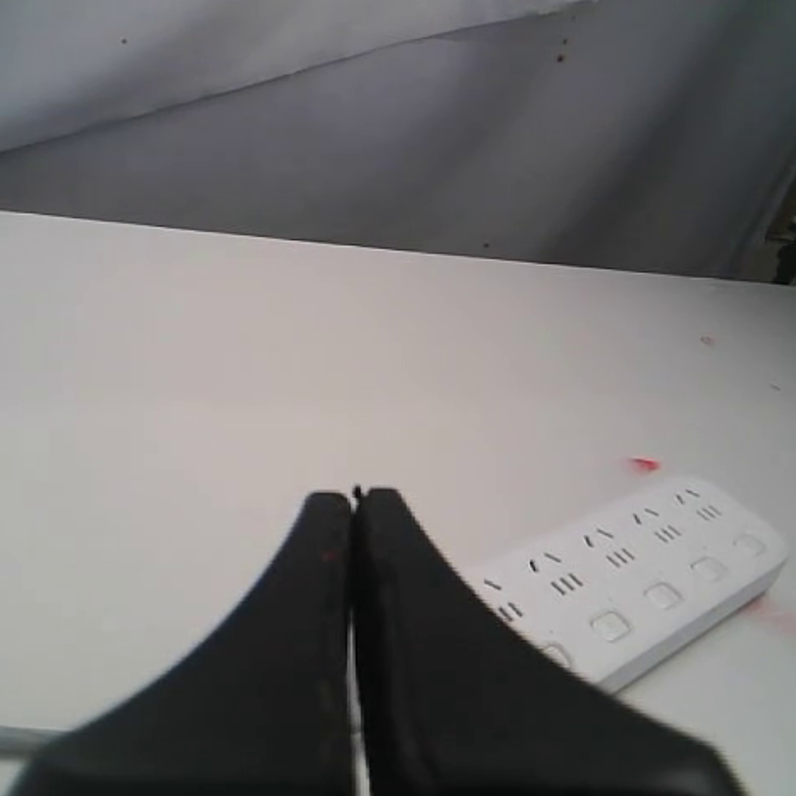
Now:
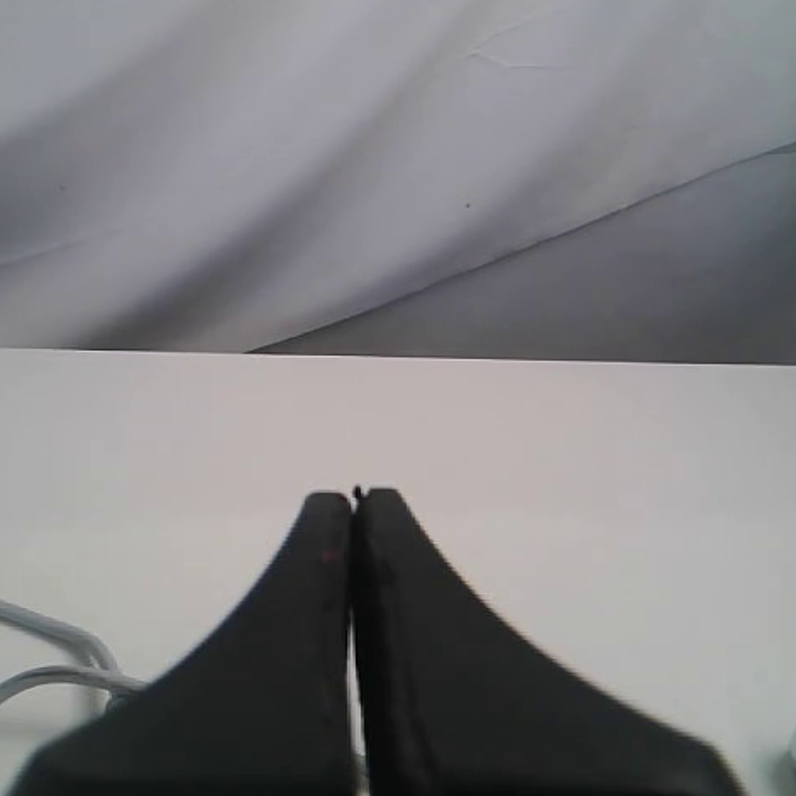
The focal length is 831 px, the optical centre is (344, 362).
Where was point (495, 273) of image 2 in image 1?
[155, 126]
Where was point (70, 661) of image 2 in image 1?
out of view
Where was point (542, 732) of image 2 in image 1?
on the gripper
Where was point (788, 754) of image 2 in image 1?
hidden
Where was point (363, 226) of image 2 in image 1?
out of view
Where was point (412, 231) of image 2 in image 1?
[57, 62]
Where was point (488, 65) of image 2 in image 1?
out of view
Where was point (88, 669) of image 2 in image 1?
out of view
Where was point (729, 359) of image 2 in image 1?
[381, 240]
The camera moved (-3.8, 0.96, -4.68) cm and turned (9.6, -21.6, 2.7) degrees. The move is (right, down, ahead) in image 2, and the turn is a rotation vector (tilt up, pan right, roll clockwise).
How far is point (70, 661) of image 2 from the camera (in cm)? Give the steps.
In image 1: out of view, so can't triangulate
Depth by eye ≈ 38.7 cm
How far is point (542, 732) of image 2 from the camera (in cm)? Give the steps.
In image 1: it moves with the camera, so can't triangulate
Depth by eye ≈ 5.9 cm
